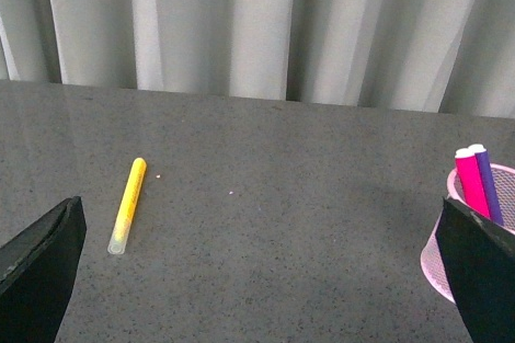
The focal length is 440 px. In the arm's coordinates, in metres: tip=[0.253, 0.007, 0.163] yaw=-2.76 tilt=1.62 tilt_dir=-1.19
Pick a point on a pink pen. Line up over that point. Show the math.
Pink pen: pixel (466, 163)
Spot straight below the gripper: below the image
Offset right in the image ≈ 0.183 m
Offset up in the image ≈ 0.198 m
Image right, in the arm's axes = (cos(yaw), sin(yaw)) = (cos(-2.76), sin(-2.76)) = (-0.928, -0.372)
Image up, in the arm's axes = (-sin(yaw), cos(yaw)) = (0.372, -0.928)
Move = offset right * image right + offset up * image up = 0.183 * (-0.928, -0.372) + 0.198 * (0.372, -0.928) = (-0.096, -0.252) m
New position = tip + move = (0.253, 0.007) + (-0.096, -0.252) = (0.157, -0.245) m
Distance to move = sqrt((-0.096)^2 + (-0.252)^2) = 0.270 m
Lined up before the move (within 0.02 m)? 0.270 >= 0.02, so no
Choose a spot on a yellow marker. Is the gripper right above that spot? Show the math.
Yellow marker: pixel (123, 221)
Spot straight below the gripper: below the image
Offset right in the image ≈ -0.095 m
Offset up in the image ≈ 0.259 m
Image right, in the arm's axes = (cos(yaw), sin(yaw)) = (cos(-2.76), sin(-2.76)) = (-0.928, -0.372)
Image up, in the arm's axes = (-sin(yaw), cos(yaw)) = (0.372, -0.928)
Move = offset right * image right + offset up * image up = -0.095 * (-0.928, -0.372) + 0.259 * (0.372, -0.928) = (0.185, -0.205) m
New position = tip + move = (0.253, 0.007) + (0.185, -0.205) = (0.438, -0.198) m
Distance to move = sqrt(0.185^2 + (-0.205)^2) = 0.276 m
Lined up (within 0.02 m)? 0.276 >= 0.02, so no
